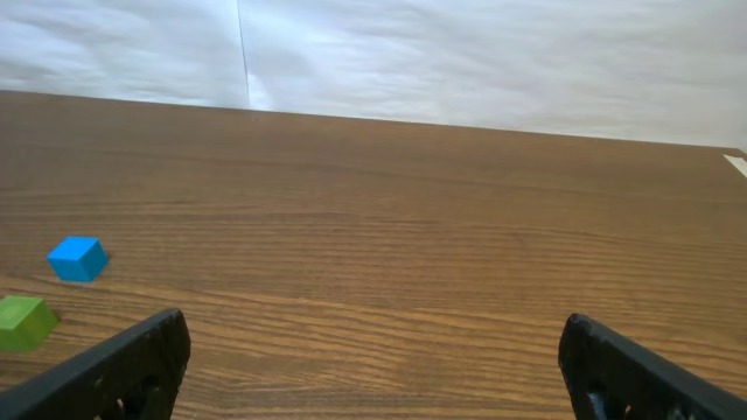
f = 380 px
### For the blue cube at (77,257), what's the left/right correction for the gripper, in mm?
Left: 242 mm.

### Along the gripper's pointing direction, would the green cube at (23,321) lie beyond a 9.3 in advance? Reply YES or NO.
NO.

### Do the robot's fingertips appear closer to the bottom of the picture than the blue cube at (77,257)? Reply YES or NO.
YES.

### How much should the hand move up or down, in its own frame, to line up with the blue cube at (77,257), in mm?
Down: 102 mm.

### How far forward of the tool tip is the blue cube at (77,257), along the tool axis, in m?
0.176 m.

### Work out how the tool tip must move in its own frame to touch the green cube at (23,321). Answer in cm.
Left: 23.8 cm / down: 11.2 cm / forward: 11.4 cm.

